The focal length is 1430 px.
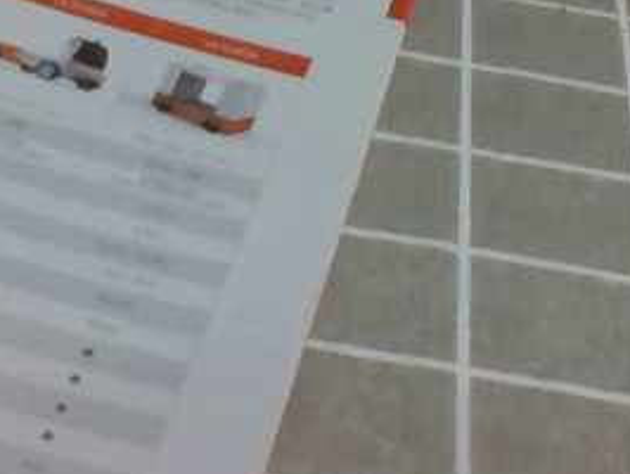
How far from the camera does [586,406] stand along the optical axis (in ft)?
1.087

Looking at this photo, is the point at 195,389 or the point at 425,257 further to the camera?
the point at 425,257

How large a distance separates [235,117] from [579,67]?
111 mm

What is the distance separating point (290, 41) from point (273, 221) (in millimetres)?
77

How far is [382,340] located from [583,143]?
0.102 m

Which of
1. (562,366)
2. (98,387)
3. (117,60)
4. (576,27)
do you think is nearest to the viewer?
(98,387)

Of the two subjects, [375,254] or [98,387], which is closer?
[98,387]

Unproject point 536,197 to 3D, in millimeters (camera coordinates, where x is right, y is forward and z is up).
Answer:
(58, 381, 10)

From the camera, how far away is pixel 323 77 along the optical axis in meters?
0.401

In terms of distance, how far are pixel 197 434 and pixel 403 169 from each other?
0.352 feet

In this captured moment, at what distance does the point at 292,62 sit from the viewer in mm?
403

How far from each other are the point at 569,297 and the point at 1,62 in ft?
0.526

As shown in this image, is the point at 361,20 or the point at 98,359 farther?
the point at 361,20

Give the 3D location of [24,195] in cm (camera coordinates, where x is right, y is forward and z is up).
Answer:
(-7.0, 34.6, 1.0)

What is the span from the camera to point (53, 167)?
35.4 cm

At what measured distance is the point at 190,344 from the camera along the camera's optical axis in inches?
12.66

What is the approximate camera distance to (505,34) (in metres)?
0.433

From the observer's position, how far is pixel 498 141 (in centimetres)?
39.5

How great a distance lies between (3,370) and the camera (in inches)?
12.10

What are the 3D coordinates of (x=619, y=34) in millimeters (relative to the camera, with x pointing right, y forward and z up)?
(94, 444, 63)

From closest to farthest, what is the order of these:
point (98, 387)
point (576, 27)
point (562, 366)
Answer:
point (98, 387) → point (562, 366) → point (576, 27)

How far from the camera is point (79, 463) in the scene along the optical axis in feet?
0.966

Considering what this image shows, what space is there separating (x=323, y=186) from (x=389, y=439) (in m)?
0.079
